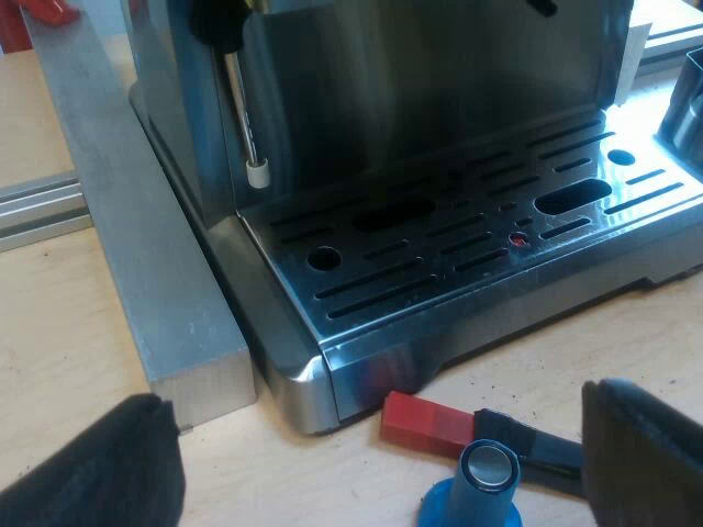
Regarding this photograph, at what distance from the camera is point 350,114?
396 millimetres

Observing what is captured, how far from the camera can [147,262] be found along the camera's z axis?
37.6cm

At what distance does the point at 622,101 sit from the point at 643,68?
64 mm

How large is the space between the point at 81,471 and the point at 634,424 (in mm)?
78

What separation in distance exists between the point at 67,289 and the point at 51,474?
1.221ft

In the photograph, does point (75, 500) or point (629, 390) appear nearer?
point (75, 500)

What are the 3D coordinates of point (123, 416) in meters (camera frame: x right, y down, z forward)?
(-0.037, 0.021, 0.104)

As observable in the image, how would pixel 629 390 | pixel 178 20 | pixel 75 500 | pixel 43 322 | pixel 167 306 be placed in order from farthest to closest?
1. pixel 43 322
2. pixel 167 306
3. pixel 178 20
4. pixel 629 390
5. pixel 75 500

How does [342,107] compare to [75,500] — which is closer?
[75,500]

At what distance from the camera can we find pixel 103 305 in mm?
421

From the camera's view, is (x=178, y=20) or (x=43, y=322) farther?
(x=43, y=322)

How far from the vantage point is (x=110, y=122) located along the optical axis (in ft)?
1.546

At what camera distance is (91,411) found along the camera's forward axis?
0.368 metres

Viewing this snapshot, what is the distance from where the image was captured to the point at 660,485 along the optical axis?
93mm

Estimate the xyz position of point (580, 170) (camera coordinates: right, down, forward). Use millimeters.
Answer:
(145, -72, 440)

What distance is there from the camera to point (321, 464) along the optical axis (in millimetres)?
350

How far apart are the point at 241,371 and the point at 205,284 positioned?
0.176ft

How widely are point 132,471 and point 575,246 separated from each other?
0.337 metres

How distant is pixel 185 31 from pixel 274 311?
14.4 centimetres

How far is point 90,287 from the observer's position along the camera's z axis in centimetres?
43.1

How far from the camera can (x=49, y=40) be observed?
21.65 inches

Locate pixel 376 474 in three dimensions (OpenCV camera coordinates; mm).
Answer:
(8, 101, 347)

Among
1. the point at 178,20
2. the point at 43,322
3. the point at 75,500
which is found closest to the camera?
the point at 75,500
